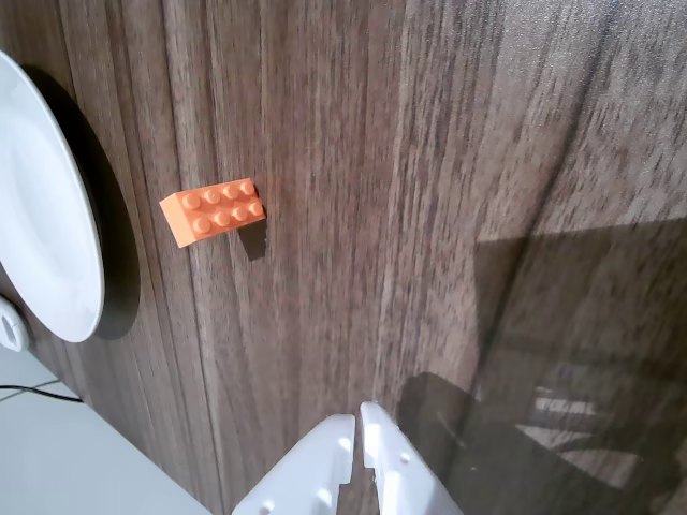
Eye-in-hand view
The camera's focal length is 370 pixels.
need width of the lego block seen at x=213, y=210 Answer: The lego block seen at x=213, y=210: about 1.6 cm.
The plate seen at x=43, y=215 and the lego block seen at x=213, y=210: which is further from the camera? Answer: The farther one is the plate.
